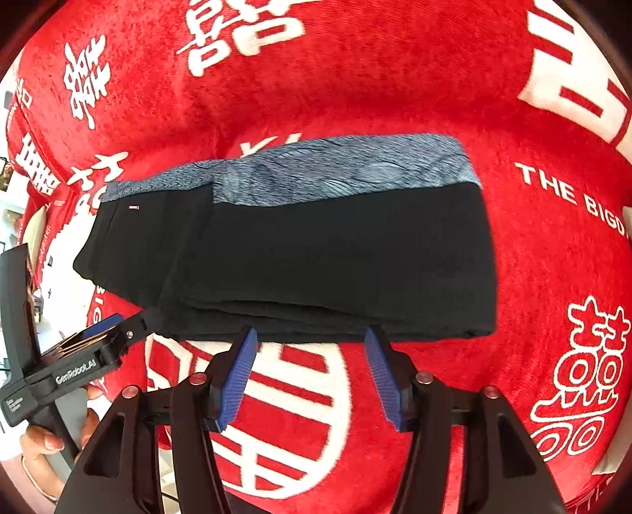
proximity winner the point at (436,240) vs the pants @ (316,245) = the point at (436,240)
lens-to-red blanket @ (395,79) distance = 17cm
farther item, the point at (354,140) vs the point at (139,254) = the point at (139,254)
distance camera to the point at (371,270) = 15cm
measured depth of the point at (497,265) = 16cm
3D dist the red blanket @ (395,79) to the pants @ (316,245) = 18cm
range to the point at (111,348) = 11cm
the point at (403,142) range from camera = 17cm
